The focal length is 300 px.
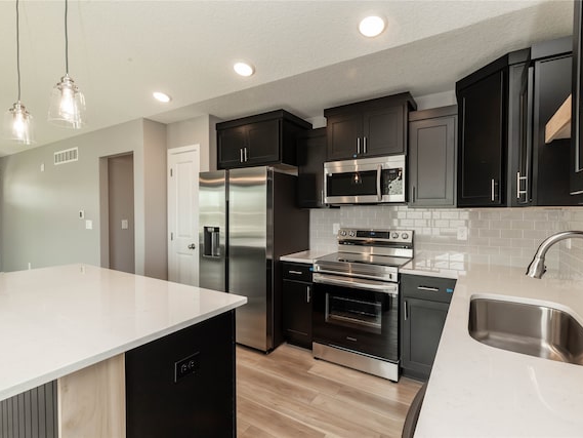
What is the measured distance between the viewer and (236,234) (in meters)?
3.04

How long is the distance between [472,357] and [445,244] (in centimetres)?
205

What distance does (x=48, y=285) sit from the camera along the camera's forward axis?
1.76 metres

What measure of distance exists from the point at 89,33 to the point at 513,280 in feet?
11.8

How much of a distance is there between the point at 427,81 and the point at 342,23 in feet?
3.28

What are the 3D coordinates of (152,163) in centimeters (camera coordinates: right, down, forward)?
(-170, -67, 362)

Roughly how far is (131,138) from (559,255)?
14.6 feet

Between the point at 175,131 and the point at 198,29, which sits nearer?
the point at 198,29

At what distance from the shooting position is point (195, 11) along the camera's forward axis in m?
1.99

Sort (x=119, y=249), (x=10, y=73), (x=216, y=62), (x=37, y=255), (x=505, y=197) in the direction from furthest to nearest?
(x=37, y=255) → (x=119, y=249) → (x=10, y=73) → (x=216, y=62) → (x=505, y=197)

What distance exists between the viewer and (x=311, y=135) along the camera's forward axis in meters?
3.15

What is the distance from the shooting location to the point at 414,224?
114 inches

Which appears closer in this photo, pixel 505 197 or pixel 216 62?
pixel 505 197

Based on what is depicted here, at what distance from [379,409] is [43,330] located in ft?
6.65

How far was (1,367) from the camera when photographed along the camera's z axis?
0.85 meters

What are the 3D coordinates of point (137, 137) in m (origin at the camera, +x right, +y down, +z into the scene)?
(-1.87, -0.98, 3.62)

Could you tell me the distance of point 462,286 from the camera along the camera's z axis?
1790 millimetres

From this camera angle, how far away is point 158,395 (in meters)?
1.16

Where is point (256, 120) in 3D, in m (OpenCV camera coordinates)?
(-0.38, -1.06, 3.21)

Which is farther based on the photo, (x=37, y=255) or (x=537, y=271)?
(x=37, y=255)

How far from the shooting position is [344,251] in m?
3.22

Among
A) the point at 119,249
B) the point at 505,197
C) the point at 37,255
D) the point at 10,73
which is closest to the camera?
the point at 505,197

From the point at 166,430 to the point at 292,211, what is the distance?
226 cm
